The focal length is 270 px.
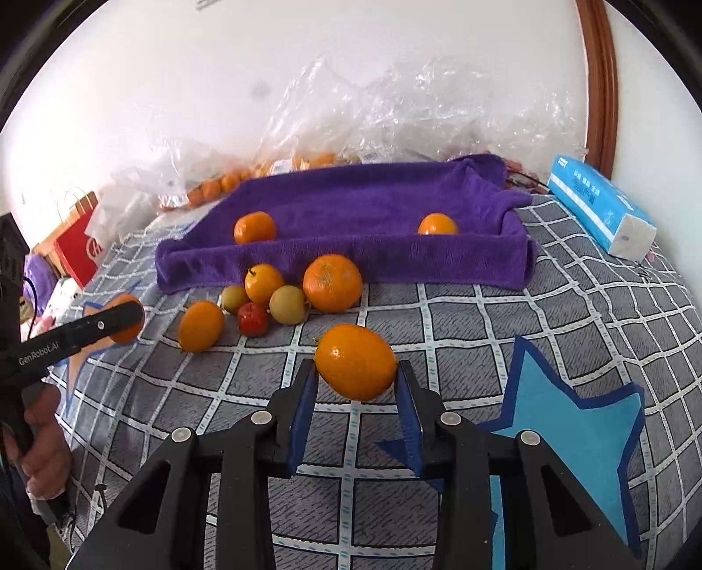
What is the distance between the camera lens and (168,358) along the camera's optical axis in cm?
16.9

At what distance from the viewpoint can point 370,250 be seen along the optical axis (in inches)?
7.61

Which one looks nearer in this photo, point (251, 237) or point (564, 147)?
point (251, 237)

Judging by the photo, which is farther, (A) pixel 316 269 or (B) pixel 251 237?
(B) pixel 251 237

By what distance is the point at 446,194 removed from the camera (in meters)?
0.308

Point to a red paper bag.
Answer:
(84,246)

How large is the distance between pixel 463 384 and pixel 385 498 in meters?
0.075

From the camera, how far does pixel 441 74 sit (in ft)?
0.735

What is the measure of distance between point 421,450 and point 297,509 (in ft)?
0.245

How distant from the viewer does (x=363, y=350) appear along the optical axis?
0.103m

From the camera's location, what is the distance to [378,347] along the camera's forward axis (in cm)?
10.7

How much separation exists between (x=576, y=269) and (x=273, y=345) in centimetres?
26.2

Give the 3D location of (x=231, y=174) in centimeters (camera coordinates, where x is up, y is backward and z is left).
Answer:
(24.5, -45.1, 24.3)

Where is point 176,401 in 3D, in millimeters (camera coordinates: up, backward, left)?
(-67, -139, 117)

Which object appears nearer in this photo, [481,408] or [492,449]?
[492,449]

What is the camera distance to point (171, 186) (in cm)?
37.6

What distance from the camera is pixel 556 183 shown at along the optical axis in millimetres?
269

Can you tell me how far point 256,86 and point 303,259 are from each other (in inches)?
18.51

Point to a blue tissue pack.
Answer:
(601, 206)
